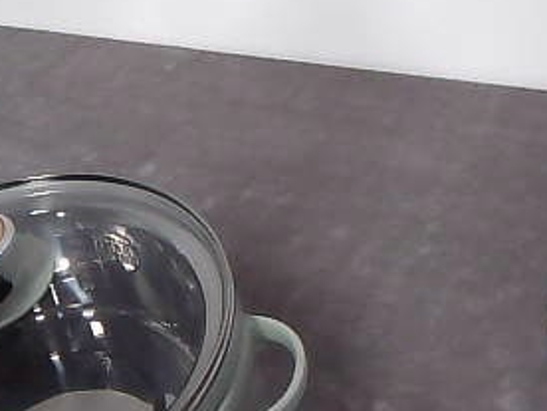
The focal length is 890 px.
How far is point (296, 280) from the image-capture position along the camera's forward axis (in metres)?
0.653

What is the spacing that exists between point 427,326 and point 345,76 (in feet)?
1.097

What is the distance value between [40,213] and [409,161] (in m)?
0.331

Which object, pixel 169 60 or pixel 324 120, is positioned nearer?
pixel 324 120

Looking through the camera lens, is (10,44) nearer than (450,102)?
No

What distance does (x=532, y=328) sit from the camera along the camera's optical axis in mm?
592

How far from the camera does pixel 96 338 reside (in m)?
0.564

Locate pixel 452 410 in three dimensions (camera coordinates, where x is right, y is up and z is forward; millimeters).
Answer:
(107, -122, 552)

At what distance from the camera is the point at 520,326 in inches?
23.45

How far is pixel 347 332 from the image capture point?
0.610 metres

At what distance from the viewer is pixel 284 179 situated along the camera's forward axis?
0.747 metres

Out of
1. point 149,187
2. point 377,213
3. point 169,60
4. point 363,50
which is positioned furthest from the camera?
point 169,60

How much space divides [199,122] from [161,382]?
0.341m

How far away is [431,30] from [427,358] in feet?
1.152

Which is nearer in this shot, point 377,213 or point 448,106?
point 377,213

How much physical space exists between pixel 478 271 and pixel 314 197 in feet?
0.488

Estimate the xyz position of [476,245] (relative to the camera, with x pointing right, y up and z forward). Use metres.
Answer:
(0.147, -0.028, 0.658)

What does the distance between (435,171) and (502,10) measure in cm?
16.3

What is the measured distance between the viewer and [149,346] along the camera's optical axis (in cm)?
55.2

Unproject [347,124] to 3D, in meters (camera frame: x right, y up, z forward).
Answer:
(0.067, 0.073, 0.800)

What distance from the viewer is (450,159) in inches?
29.11

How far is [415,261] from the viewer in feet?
2.145

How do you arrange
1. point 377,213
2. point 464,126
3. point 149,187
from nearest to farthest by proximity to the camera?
point 149,187 → point 377,213 → point 464,126
